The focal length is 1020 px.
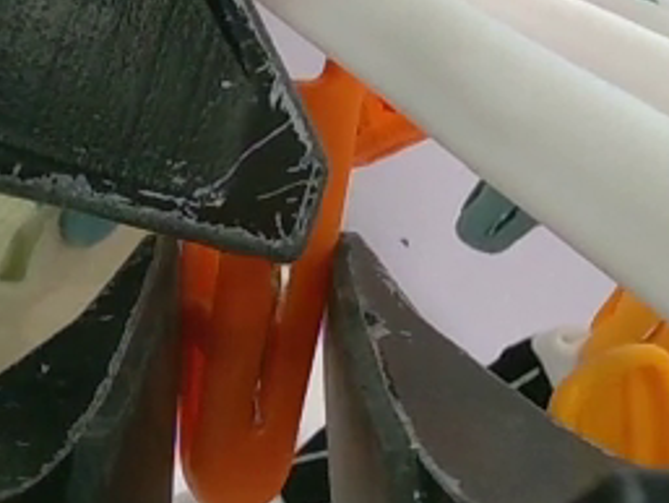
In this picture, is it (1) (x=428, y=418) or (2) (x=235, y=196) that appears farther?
(2) (x=235, y=196)

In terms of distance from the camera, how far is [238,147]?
0.105m

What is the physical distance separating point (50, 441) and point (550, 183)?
54 mm

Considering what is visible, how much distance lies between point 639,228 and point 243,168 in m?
0.040

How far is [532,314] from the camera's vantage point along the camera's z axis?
0.639 m

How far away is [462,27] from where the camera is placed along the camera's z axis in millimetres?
109

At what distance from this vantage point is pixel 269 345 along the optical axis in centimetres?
13.5

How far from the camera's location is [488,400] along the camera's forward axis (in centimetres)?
9.0

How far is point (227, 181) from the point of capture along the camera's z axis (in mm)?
106

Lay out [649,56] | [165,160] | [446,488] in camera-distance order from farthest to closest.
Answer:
[649,56], [165,160], [446,488]

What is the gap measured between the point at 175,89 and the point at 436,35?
3.0cm

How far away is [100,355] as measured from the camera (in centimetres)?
9.7

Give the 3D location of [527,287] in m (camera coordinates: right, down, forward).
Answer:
(0.117, 0.021, 0.638)

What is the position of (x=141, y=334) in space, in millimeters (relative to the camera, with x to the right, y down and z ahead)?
(-19, 8, 104)

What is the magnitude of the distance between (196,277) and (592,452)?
0.221 feet

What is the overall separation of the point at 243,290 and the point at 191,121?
35mm

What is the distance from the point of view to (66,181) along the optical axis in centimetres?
9.4

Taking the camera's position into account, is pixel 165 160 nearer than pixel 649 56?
Yes

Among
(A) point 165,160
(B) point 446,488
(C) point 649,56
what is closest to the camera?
(B) point 446,488

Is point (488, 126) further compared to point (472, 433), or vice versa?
point (488, 126)

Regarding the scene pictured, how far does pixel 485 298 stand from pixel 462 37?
559 millimetres

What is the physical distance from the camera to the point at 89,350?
99 mm

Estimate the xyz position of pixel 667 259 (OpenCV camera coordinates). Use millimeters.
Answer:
(31, 1, 98)
